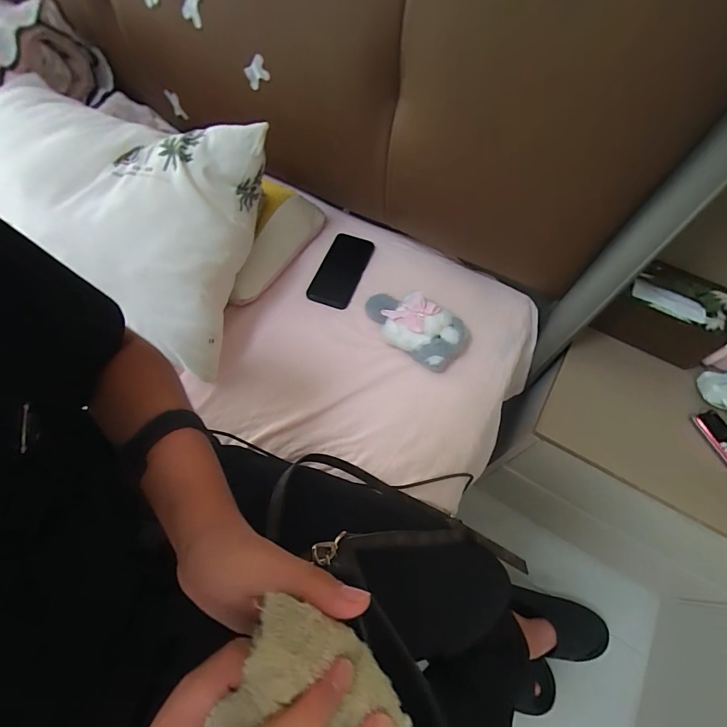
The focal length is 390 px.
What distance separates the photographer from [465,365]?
2.122 feet

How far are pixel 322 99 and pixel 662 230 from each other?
0.52 meters

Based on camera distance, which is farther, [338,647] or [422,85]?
[422,85]

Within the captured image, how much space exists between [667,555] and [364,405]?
2.300 ft

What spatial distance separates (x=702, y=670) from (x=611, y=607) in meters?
0.17

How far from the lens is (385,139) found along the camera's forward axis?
0.62 metres

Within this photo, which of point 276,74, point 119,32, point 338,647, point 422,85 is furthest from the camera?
point 119,32

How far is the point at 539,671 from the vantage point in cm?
82.6

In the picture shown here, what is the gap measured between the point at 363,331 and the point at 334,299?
0.08 meters

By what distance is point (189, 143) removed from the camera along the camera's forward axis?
52.5 cm

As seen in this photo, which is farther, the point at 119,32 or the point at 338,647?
the point at 119,32

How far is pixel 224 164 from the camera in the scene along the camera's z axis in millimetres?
541

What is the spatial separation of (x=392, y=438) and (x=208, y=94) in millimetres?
678

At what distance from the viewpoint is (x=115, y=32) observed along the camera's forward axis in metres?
0.68

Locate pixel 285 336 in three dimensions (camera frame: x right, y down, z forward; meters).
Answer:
(-0.135, -0.047, 0.667)

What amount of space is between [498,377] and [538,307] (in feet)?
0.65

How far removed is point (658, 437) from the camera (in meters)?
0.71

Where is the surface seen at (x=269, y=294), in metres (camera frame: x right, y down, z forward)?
(-0.169, -0.124, 0.696)

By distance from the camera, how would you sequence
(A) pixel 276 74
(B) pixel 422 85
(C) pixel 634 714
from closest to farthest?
(B) pixel 422 85, (A) pixel 276 74, (C) pixel 634 714

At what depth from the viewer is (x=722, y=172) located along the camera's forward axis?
0.42 metres

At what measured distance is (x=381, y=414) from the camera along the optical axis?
60.8cm

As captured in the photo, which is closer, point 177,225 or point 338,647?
point 338,647

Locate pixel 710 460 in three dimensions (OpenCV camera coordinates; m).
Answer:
(0.598, 0.166, 0.665)
